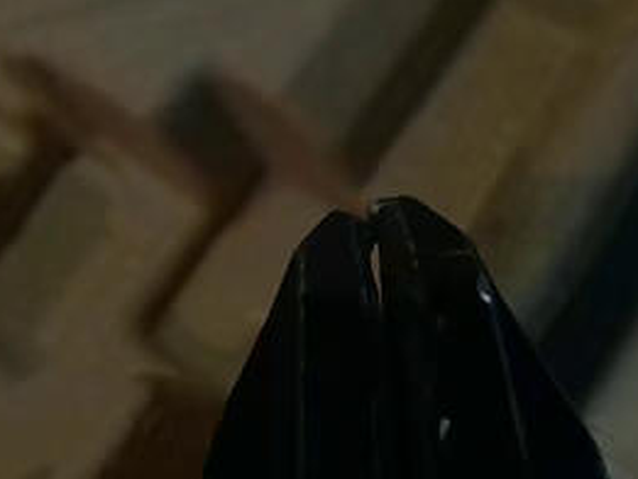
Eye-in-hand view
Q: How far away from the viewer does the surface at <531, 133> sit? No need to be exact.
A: 15 centimeters
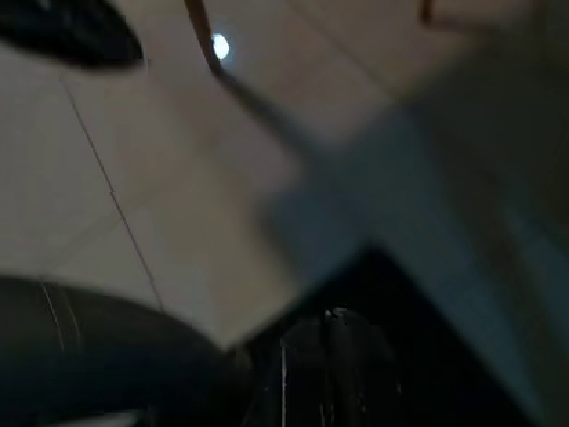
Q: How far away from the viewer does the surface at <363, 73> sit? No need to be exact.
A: 104 centimeters
